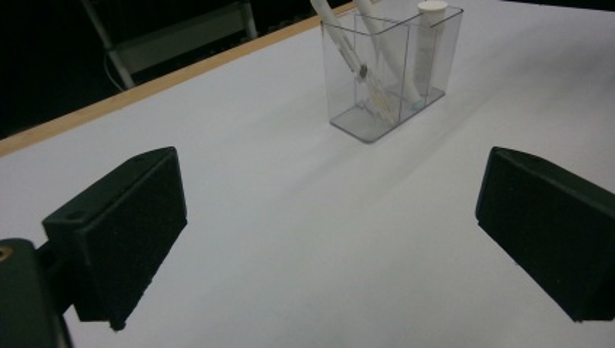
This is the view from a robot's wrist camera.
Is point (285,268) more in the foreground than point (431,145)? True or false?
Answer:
True
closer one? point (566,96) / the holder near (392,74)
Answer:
The holder near (392,74)
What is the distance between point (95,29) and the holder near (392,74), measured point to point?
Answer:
Roughly 163.3 cm
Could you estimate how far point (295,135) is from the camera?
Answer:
Roughly 32.2 cm
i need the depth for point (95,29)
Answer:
Roughly 140.2 cm
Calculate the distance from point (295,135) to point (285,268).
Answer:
Roughly 15.1 cm
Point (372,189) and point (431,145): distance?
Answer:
Roughly 7.8 cm
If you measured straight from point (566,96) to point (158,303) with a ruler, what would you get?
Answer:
Roughly 41.3 cm
